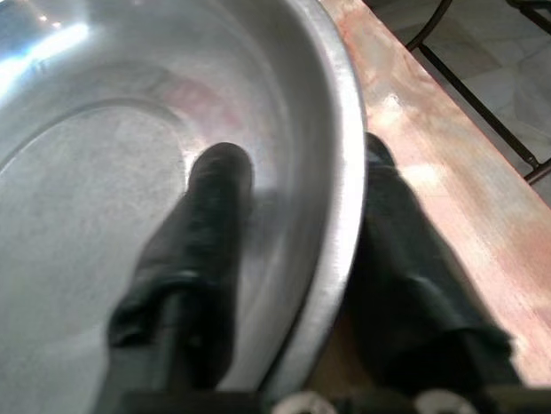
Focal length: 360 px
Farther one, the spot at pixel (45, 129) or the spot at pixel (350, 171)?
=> The spot at pixel (45, 129).
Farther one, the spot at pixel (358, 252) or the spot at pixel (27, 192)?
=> The spot at pixel (27, 192).
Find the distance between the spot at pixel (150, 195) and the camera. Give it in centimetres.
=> 11.9 centimeters.
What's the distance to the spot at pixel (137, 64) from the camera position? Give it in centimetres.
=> 13.7 centimeters.
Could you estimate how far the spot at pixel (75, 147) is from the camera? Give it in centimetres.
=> 13.2 centimeters.
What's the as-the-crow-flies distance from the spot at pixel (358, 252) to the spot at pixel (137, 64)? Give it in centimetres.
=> 12.0 centimeters.
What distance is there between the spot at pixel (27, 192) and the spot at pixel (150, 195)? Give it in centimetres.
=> 4.9 centimeters.
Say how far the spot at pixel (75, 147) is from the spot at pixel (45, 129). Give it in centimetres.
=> 2.1 centimeters.
